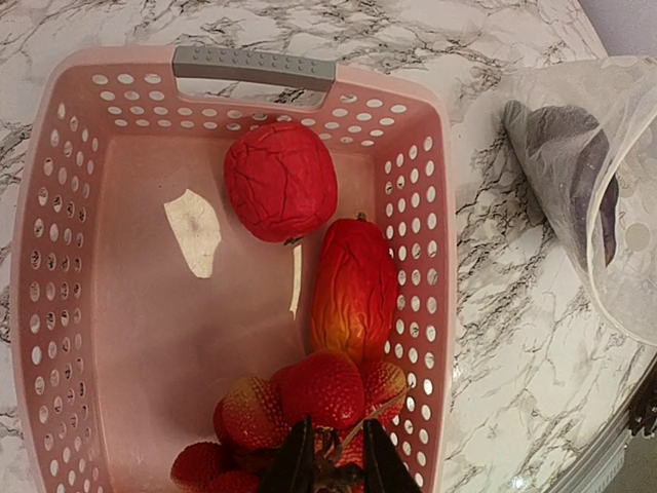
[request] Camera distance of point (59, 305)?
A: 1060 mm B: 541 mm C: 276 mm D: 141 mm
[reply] D
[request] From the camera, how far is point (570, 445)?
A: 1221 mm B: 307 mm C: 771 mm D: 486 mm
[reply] B
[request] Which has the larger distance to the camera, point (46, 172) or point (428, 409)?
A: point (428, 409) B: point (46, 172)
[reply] A
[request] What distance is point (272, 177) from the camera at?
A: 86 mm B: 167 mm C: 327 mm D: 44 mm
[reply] B
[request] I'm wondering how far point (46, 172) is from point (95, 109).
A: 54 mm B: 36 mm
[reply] A
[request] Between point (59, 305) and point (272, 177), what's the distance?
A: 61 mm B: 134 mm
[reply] B
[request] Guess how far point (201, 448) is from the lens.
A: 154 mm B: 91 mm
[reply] A
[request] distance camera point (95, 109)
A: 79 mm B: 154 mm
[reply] B
